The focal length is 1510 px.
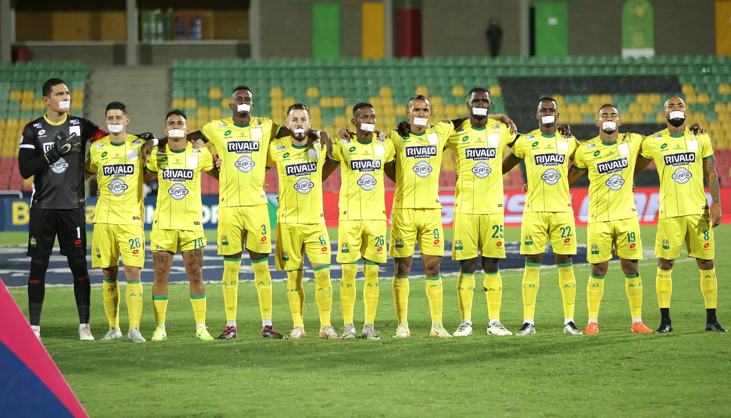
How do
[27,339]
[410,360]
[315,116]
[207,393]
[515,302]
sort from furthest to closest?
[315,116] > [515,302] > [410,360] > [207,393] > [27,339]

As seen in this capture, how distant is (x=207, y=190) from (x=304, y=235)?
25572mm

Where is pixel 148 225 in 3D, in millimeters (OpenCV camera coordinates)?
(-4747, 367, 32937)

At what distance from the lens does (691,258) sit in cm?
2477

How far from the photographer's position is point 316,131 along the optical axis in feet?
44.7

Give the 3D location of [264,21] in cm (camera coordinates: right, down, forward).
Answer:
(-333, -619, 4975)

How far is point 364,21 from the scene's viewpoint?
50.5 m

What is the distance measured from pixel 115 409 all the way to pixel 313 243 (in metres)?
4.67

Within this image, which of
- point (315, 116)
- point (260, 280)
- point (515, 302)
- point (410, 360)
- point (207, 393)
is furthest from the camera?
point (315, 116)

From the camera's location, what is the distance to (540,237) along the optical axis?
536 inches

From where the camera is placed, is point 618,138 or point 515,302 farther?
point 515,302

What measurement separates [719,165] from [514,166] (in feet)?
97.1

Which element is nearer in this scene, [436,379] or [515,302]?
[436,379]

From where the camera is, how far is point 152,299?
15117 mm

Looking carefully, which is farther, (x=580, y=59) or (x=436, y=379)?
(x=580, y=59)

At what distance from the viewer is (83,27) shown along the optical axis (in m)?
49.0

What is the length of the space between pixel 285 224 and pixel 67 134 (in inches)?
83.7

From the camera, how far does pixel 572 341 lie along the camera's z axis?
12.7 m

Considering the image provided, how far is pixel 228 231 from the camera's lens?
523 inches

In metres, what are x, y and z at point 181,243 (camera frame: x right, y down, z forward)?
(-1.64, 0.31, 13.44)

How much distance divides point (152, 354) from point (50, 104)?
276cm

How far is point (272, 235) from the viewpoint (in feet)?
109

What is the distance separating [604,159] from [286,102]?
3159 cm
